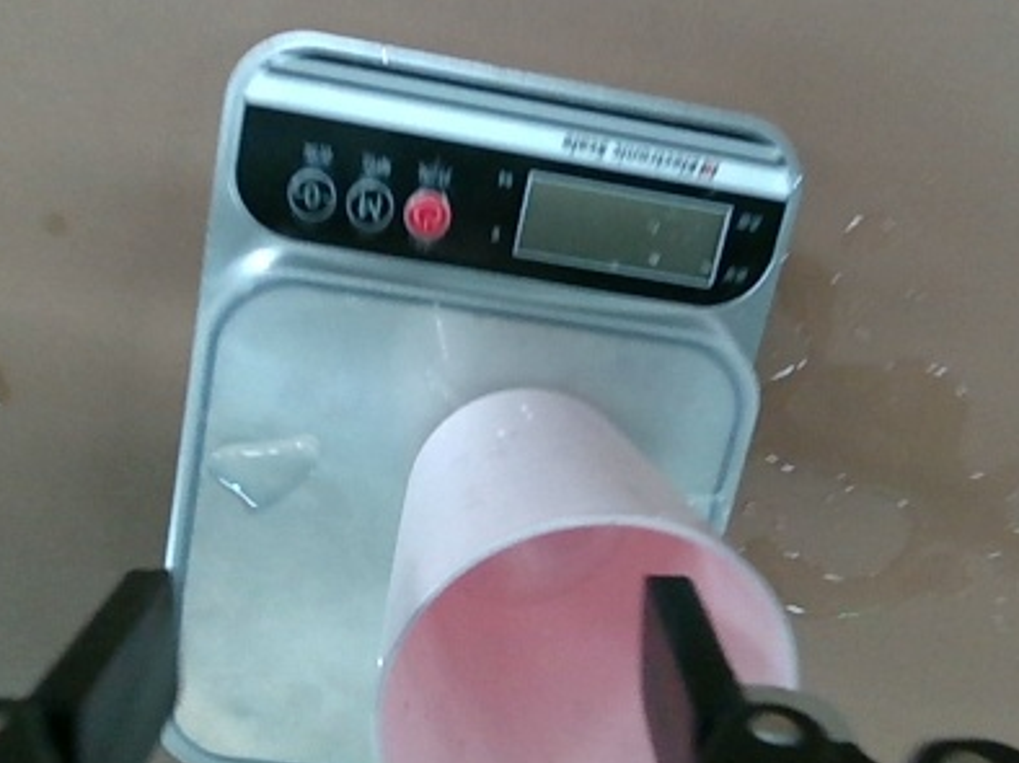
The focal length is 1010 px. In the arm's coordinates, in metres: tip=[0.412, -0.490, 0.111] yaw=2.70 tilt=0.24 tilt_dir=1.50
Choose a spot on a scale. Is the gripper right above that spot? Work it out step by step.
Scale: pixel (306, 497)
Spot straight below the gripper: (409, 583)
Error right in the image ≈ -0.025 m
Error up in the image ≈ -0.032 m (measured parallel to the ground, though from here the point appears above the landing spot)
Image right, in the arm's axes = (cos(yaw), sin(yaw)) = (cos(2.70), sin(2.70)) = (-0.904, 0.427)
Image up, in the arm's axes = (-sin(yaw), cos(yaw)) = (-0.427, -0.904)
Move = error right · image right + error up · image up = -0.025 · (-0.904, 0.427) + (-0.032) · (-0.427, -0.904) = (0.036, 0.018) m
Goal = tip + move = (0.412, -0.490) + (0.036, 0.018) = (0.448, -0.472) m
Length of the move = √(0.036² + 0.018²) = 0.040 m
Lined up (within 0.02 m)? 0.040 ≥ 0.02, so no
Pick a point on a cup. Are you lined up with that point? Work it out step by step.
Cup: pixel (521, 513)
Spot straight below the gripper: (409, 583)
Error right in the image ≈ 0.021 m
Error up in the image ≈ 0.008 m
Image right, in the arm's axes = (cos(yaw), sin(yaw)) = (cos(2.70), sin(2.70)) = (-0.904, 0.427)
Image up, in the arm's axes = (-sin(yaw), cos(yaw)) = (-0.427, -0.904)
Move = error right · image right + error up · image up = 0.021 · (-0.904, 0.427) + 0.008 · (-0.427, -0.904) = (-0.022, 0.002) m
Goal = tip + move = (0.412, -0.490) + (-0.022, 0.002) = (0.390, -0.488) m
Length of the move = √((-0.022)² + 0.002²) = 0.022 m
Lined up (within 0.02 m)? 0.022 ≥ 0.02, so no
